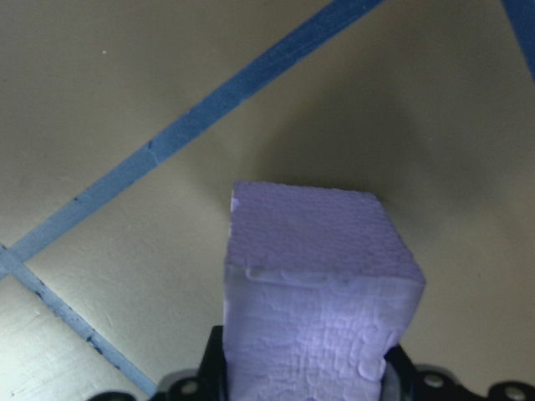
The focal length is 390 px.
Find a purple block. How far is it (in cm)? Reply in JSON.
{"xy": [323, 280], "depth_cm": 11.1}
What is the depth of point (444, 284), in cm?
18.0
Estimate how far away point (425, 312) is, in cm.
18.8
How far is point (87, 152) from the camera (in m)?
0.160
